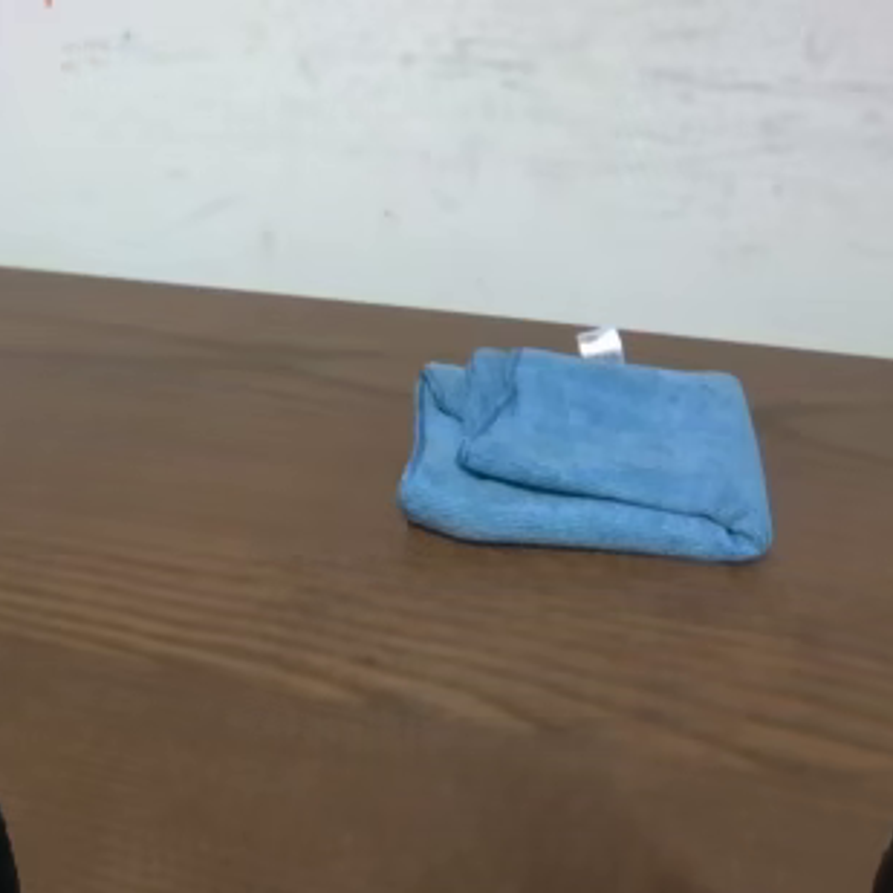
The blue cloth has a width of 15.4 cm.
Along the camera's viewing axis, the blue cloth is 41.8 cm out.
